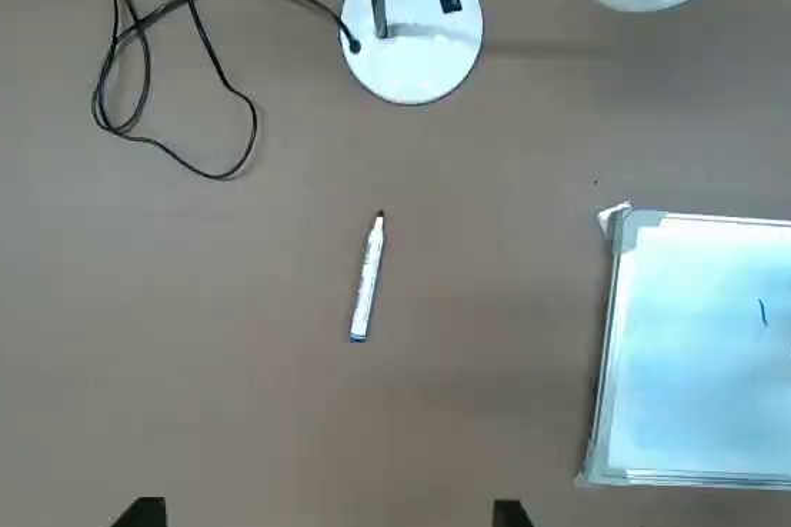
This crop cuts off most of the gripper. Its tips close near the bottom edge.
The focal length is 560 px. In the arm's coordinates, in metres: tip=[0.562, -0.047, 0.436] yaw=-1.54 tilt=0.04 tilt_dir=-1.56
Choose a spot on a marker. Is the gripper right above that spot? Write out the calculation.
Marker: at (377, 234)
Going straight down, the gripper lands at: (346, 323)
Error right in the image ≈ 0.033 m
Error up in the image ≈ 0.091 m
Image right, in the arm's axes = (cos(yaw), sin(yaw)) = (cos(-1.54), sin(-1.54)) = (0.031, -1.000)
Image up, in the arm's axes = (-sin(yaw), cos(yaw)) = (1.000, 0.031)
Move = error right * image right + error up * image up = 0.033 * (0.031, -1.000) + 0.091 * (1.000, 0.031) = (0.092, -0.030) m
New position = tip + move = (0.562, -0.047) + (0.092, -0.030) = (0.654, -0.077) m
Distance to move = sqrt(0.092^2 + (-0.030)^2) = 0.097 m
Lined up (within 0.02 m)? 0.097 >= 0.02, so no
